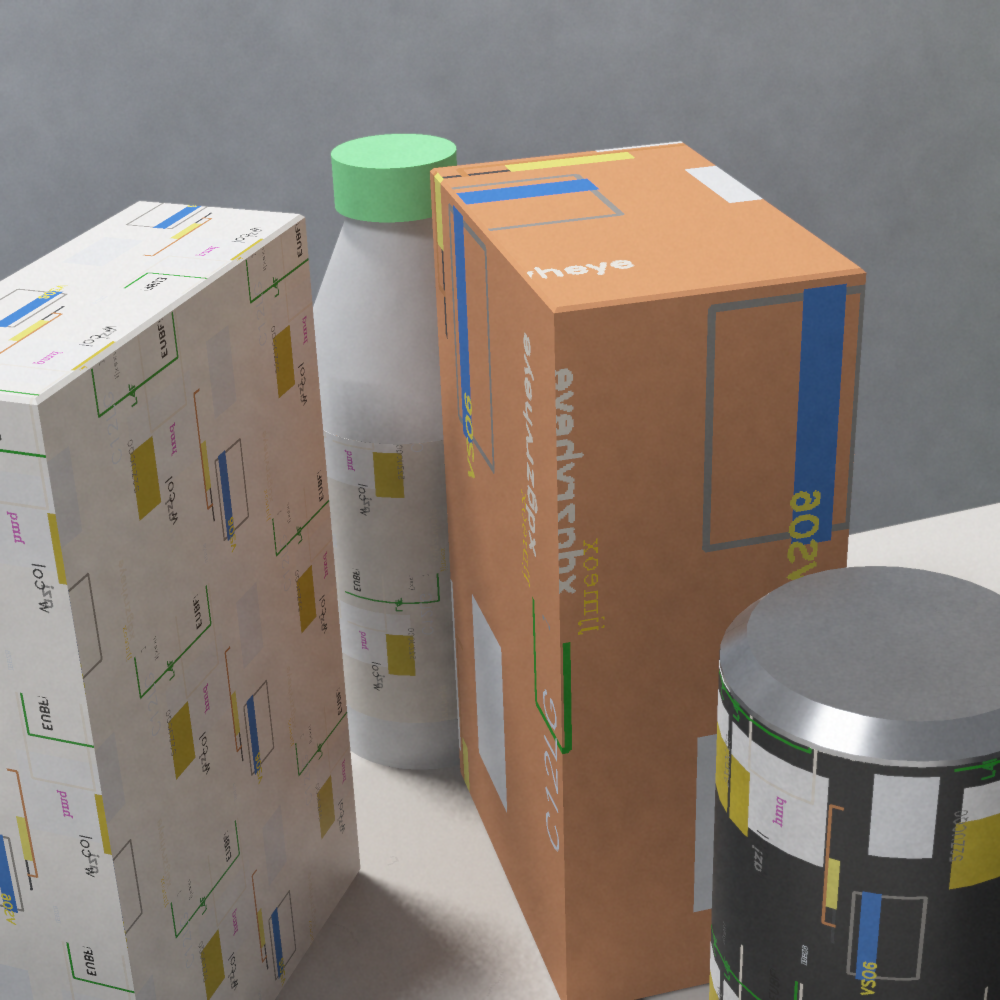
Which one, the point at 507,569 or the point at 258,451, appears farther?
the point at 507,569

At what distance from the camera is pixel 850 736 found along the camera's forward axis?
0.247 m

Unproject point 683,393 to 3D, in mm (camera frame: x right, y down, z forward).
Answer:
(34, -20, 322)

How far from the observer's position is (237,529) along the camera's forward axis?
0.343 m

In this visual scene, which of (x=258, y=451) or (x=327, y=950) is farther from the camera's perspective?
(x=327, y=950)

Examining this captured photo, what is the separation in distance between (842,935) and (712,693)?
0.098m

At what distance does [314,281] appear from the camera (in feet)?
2.776

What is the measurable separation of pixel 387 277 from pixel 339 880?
144mm

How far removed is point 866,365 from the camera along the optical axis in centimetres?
98.3

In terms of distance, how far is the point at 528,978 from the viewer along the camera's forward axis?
0.394 m

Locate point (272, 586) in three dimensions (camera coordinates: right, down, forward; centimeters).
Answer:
(-4.7, 1.8, 36.1)

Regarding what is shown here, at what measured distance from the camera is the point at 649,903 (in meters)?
0.374

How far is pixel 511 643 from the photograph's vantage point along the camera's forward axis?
14.99 inches

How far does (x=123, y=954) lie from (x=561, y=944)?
10.0 centimetres

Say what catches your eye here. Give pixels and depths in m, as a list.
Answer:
- box [625, 517]: 0.331 m

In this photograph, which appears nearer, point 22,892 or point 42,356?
point 42,356

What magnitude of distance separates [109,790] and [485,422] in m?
0.115

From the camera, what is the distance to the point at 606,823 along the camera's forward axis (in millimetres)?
362
